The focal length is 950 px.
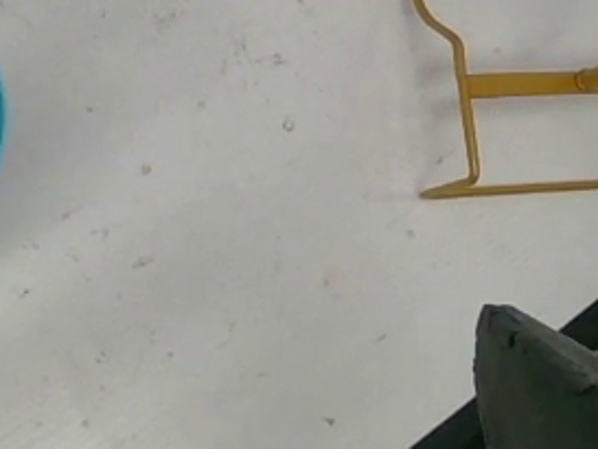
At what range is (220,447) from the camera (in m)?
0.458

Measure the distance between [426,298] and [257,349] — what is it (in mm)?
98

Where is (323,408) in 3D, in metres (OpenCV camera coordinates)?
(0.011, 0.093, 0.481)

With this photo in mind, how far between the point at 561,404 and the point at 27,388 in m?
0.351

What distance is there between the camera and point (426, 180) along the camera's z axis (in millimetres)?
514

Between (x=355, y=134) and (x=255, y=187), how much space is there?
63 millimetres

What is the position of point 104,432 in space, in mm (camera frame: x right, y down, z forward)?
(-91, 97, 437)

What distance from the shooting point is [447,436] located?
512 mm

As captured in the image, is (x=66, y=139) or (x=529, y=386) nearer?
(x=529, y=386)

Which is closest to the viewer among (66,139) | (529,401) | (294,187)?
(529,401)

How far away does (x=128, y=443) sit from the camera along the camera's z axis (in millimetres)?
441

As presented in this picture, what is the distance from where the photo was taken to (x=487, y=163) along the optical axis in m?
0.530

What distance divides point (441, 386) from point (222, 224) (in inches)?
5.80

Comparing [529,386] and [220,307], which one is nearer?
[529,386]

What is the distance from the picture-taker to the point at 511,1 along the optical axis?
0.545 m

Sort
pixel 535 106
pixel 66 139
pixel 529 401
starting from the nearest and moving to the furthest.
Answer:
pixel 529 401 → pixel 66 139 → pixel 535 106

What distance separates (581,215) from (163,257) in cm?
24.7

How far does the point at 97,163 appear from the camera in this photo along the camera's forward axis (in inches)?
17.50

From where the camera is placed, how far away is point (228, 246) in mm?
468

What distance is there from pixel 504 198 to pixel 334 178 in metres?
0.104

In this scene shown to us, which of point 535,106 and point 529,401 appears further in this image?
point 535,106

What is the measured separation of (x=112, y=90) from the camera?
1.476 ft

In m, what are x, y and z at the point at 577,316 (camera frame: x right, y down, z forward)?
(0.155, 0.052, 0.548)
